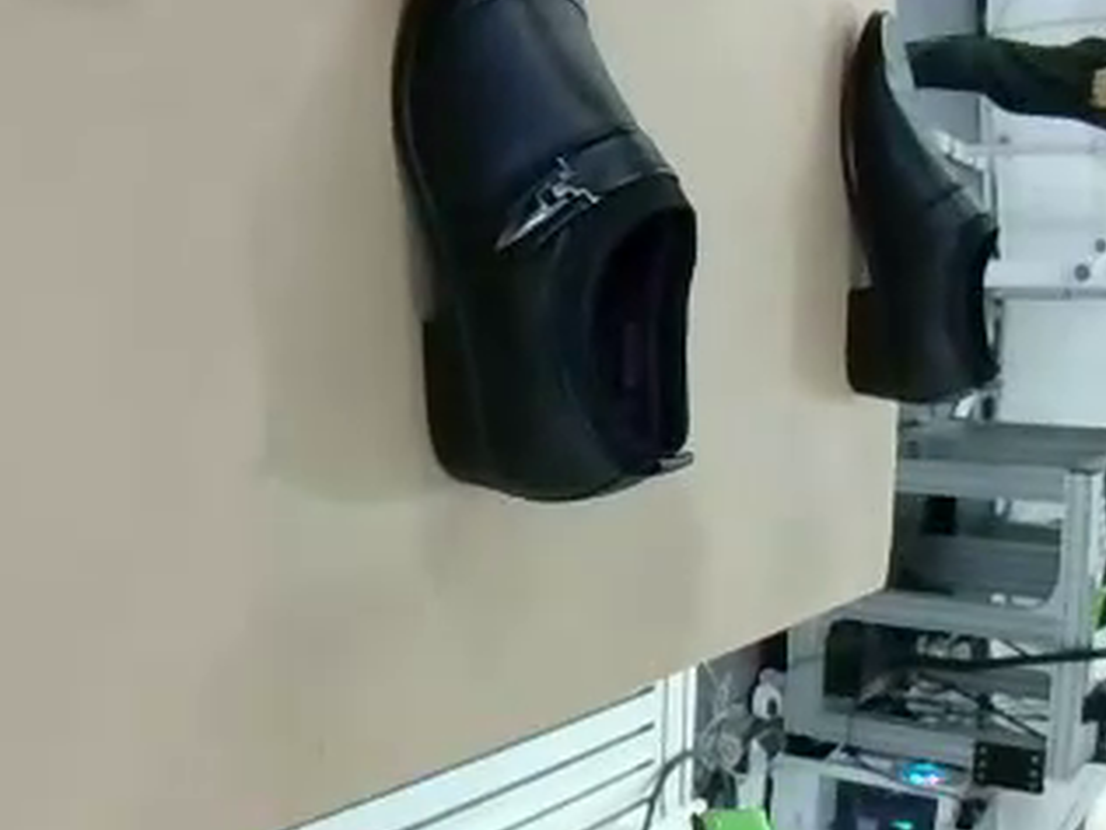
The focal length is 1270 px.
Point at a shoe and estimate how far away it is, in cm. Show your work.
Pixel: (547, 204)
Edges: (409, 195), (666, 165)
Span in the image = √((666 − 409)² + (195 − 165)²) = 259 px
Actual span ≈ 10.5 cm
Depth = focal length × actual span / span in the image = 1270 × 10.5 / 259 = 51.5 cm
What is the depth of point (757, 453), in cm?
75.3
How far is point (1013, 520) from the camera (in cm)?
285.0
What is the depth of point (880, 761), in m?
2.748
